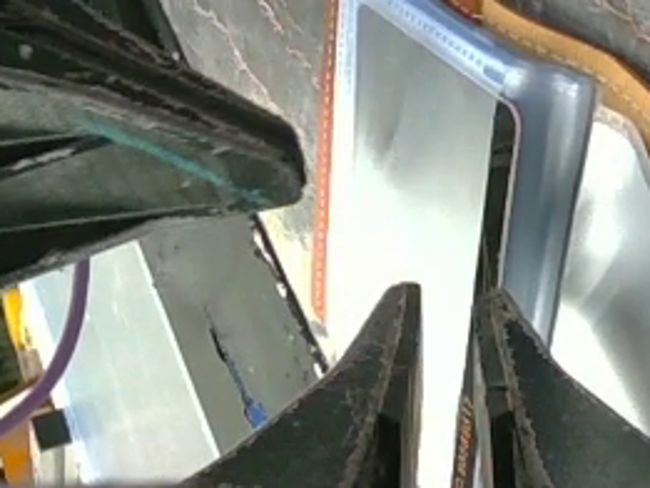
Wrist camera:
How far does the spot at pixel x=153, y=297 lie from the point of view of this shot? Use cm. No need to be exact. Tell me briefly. From the viewpoint of this photo, the spot at pixel x=153, y=297 is 42 cm away.
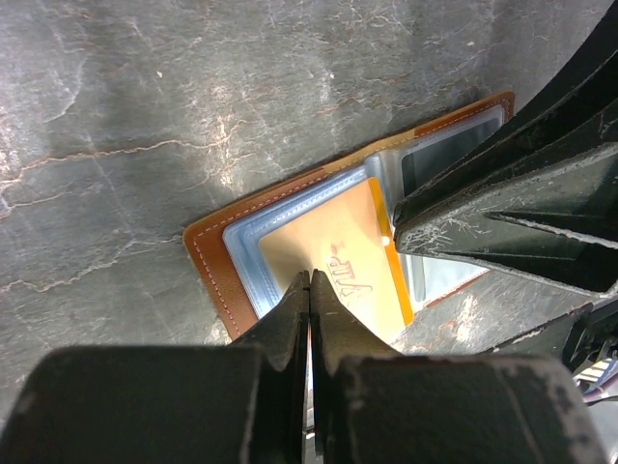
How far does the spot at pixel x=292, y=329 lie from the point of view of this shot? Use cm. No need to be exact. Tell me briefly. From the viewpoint of this photo, the spot at pixel x=292, y=329 is 9 cm away.
